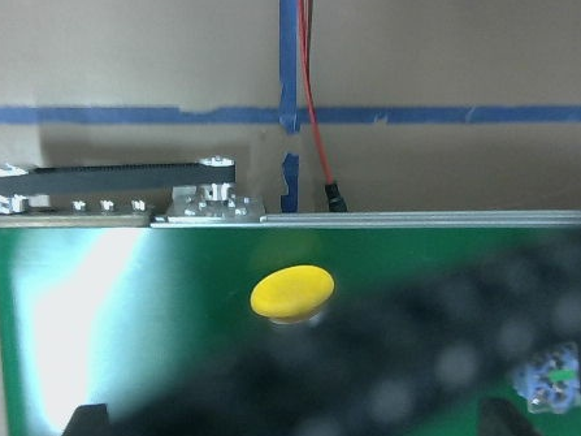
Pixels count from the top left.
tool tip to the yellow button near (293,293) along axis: 5 inches
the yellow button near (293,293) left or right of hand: right
